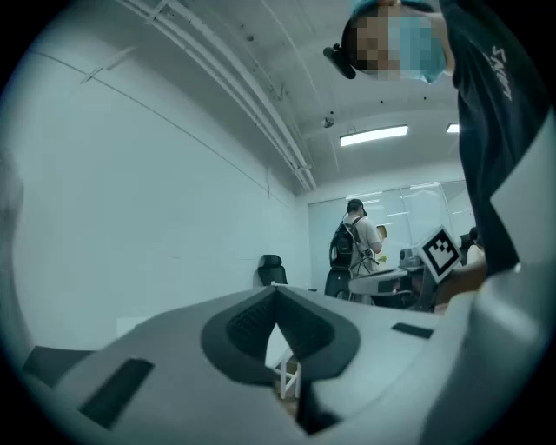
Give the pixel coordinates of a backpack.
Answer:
(354, 240)

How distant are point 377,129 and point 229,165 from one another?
2298mm

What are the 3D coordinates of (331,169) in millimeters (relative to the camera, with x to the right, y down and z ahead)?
(1390, -1336, 3080)

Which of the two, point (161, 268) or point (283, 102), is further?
point (283, 102)

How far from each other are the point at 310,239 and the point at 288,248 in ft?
2.307

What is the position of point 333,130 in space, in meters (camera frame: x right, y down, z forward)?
(1.175, -1.915, 2.298)

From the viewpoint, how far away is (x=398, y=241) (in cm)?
211.3

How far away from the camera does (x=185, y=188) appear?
0.940 metres

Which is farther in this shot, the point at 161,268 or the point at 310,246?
the point at 310,246

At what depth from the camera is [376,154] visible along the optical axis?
2.628m

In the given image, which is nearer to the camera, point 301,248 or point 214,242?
point 214,242

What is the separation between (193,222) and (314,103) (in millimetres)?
2805

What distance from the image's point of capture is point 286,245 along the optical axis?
7.944 ft

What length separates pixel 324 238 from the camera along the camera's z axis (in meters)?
2.818

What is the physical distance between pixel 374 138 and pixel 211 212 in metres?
2.636

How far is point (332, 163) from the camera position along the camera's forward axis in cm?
310.6

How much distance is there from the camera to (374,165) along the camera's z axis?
8.557 ft

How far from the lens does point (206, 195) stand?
112.1 cm
